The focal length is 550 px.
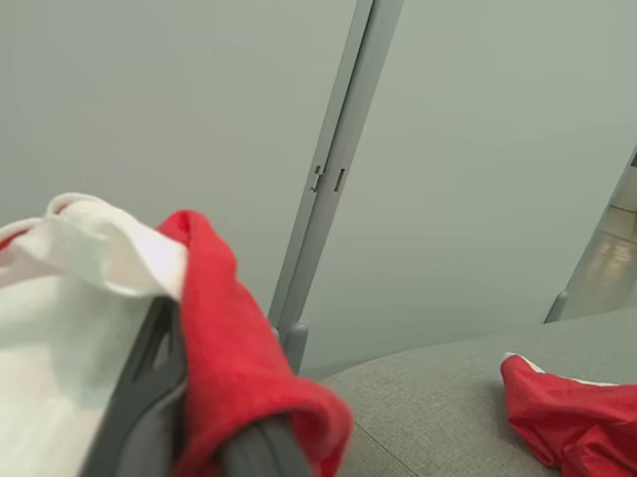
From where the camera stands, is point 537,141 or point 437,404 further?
point 537,141

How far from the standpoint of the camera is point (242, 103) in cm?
66.1

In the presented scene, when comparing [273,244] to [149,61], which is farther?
[273,244]

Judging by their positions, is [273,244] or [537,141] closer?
[273,244]

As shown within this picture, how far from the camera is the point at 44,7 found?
1.503ft

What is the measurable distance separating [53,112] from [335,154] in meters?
0.42

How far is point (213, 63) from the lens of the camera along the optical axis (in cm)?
61.0

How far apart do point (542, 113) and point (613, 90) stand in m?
0.25

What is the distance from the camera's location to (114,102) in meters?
0.54

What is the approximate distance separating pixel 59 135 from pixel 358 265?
563 mm

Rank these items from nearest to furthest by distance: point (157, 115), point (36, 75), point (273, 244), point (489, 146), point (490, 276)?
point (36, 75) < point (157, 115) < point (273, 244) < point (489, 146) < point (490, 276)

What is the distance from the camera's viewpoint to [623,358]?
79.0 centimetres

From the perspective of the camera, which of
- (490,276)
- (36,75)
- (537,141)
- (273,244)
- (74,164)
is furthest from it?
(490,276)

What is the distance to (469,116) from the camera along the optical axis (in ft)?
3.23

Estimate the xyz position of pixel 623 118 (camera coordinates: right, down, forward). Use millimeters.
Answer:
(646, -257, 1374)

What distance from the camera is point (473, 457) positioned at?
0.50 meters

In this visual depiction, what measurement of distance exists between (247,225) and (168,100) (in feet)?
0.71

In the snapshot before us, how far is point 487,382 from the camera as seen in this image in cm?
61.6

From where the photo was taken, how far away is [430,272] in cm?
111.3

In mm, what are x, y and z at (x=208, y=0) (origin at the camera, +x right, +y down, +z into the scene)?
(-114, -254, 578)

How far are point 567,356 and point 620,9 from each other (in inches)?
29.52

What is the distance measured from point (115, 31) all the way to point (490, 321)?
43.87 inches

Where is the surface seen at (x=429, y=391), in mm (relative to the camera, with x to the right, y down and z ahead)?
(109, 154, 580)
